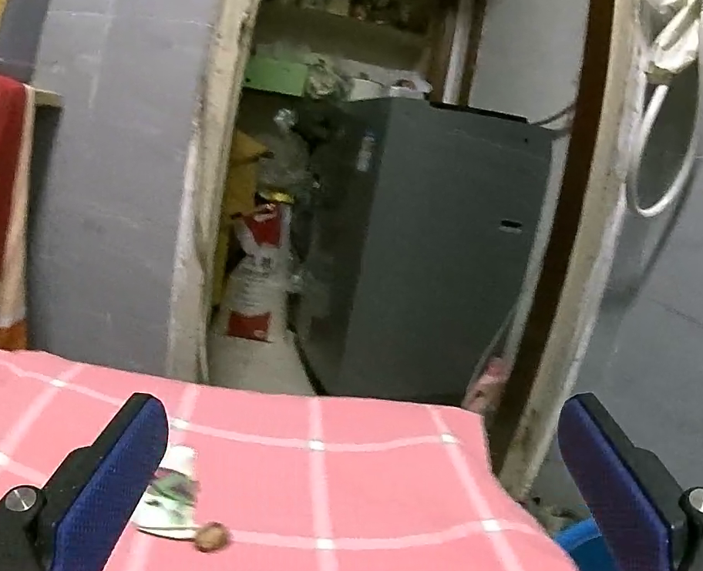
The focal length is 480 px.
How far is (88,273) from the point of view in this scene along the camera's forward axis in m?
0.627

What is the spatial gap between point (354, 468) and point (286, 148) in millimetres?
1437

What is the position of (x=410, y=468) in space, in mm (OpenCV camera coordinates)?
(43, 136, 330)

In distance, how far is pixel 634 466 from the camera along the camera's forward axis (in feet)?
0.250

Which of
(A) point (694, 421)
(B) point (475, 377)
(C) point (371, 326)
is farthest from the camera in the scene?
(B) point (475, 377)

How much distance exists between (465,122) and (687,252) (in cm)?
59.7

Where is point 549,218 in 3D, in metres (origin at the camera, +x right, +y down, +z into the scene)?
(0.531, -0.177, 1.184)

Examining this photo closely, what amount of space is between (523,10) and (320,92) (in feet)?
2.694

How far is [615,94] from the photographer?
753mm

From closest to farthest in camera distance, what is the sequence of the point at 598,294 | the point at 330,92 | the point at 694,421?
the point at 694,421 → the point at 598,294 → the point at 330,92

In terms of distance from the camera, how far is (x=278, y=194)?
5.470 ft

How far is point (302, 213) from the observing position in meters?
1.664

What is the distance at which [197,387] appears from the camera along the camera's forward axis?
392 mm

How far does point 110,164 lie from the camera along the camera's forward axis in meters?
0.590

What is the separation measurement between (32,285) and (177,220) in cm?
25.9

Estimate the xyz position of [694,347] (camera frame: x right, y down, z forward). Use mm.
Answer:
(616, 121, 685)

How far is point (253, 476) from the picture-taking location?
30.4cm

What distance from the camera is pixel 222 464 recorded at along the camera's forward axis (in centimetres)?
30.9

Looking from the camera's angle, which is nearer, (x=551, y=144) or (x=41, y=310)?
(x=41, y=310)

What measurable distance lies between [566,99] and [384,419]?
1.124m

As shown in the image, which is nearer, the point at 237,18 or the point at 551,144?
the point at 237,18

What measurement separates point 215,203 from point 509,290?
859 millimetres

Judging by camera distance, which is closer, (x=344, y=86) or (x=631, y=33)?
(x=631, y=33)
